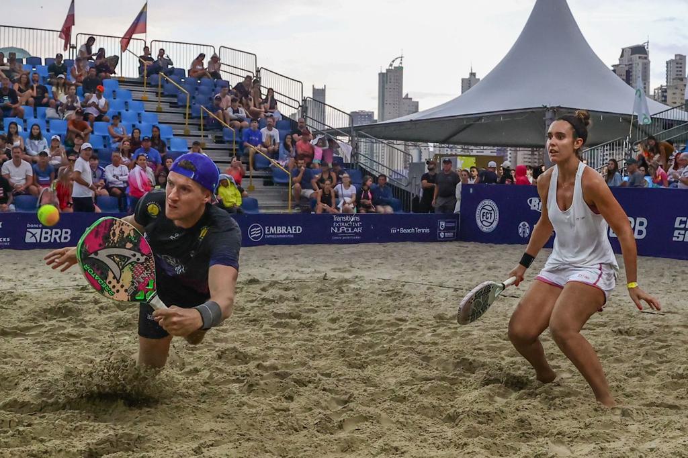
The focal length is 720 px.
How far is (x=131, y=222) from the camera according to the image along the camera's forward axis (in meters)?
4.12

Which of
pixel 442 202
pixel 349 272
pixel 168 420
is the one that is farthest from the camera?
pixel 442 202

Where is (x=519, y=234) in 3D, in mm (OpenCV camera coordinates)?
(3309, 108, 13539)

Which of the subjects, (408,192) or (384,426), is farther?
(408,192)

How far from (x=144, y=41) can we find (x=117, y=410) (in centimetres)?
1797

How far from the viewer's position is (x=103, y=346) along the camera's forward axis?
218 inches

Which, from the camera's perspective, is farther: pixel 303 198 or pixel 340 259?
pixel 303 198

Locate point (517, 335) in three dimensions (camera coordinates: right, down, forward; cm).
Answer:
(109, 67, 451)

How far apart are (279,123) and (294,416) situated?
14.8m

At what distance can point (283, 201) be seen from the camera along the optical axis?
15898mm

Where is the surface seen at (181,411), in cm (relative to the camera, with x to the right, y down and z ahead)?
(-92, 103, 405)

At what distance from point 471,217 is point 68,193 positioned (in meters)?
7.53

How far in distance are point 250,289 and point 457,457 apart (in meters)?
4.95

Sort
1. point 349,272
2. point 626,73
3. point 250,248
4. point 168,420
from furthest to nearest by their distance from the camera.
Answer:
1. point 626,73
2. point 250,248
3. point 349,272
4. point 168,420

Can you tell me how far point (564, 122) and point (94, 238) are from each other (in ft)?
9.22

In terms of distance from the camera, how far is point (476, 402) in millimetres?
4312

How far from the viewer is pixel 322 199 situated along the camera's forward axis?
14.7 meters

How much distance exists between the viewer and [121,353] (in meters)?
5.17

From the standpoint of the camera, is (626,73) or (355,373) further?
(626,73)

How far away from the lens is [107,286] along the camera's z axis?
11.2 ft

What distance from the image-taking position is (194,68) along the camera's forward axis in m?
19.1

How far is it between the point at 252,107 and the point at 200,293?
46.6 feet

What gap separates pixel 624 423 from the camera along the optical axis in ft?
13.0
